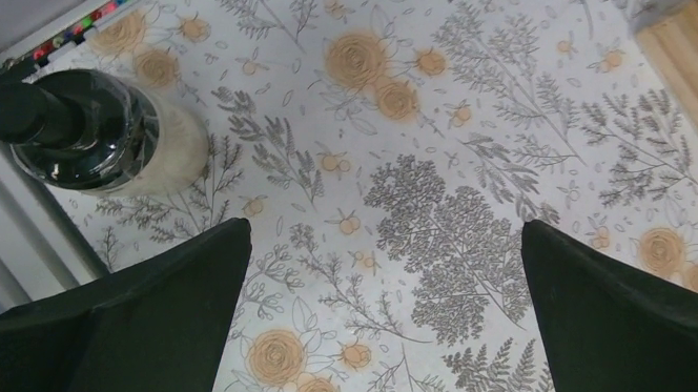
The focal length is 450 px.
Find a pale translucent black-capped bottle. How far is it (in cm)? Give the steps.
Location: (102, 140)
Endpoints: (83, 191), (107, 75)
Apparent span = sqrt((107 - 83)**2 + (191 - 75)**2) = 118 px
True span ~ 5.6 cm
Distance = focal length * true span / apparent span = 450 * 5.6 / 118 = 21.4 cm
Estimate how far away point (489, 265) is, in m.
0.337
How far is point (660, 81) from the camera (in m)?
0.359
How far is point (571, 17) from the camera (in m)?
0.353
